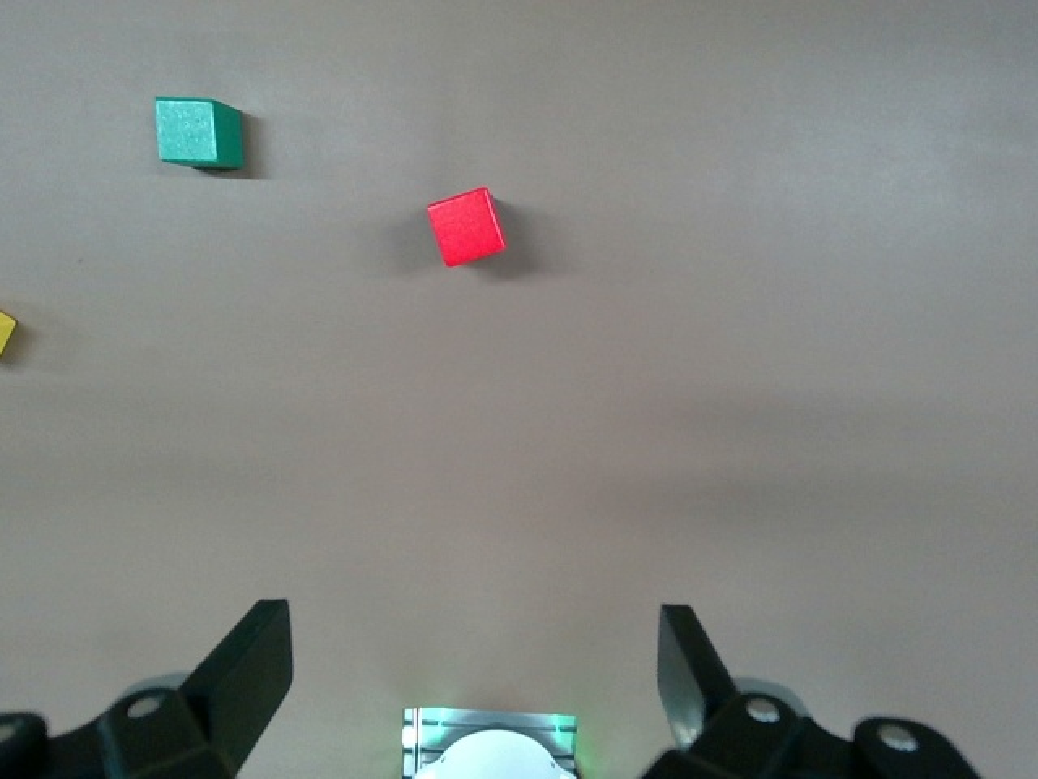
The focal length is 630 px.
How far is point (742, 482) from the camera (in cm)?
63.4
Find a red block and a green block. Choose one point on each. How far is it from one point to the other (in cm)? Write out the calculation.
Red block: pixel (466, 228), depth ≈ 48.8 cm
Green block: pixel (197, 129), depth ≈ 50.5 cm
Offset across the image ≈ 23.7 cm
Depth offset = 50.5 − 48.8 = 1.7 cm
Total distance = √(offset across the image² + depth offset²) = √(23.7² + 1.7²) = 23.8 cm
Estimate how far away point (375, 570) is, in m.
0.656
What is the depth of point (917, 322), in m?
0.594
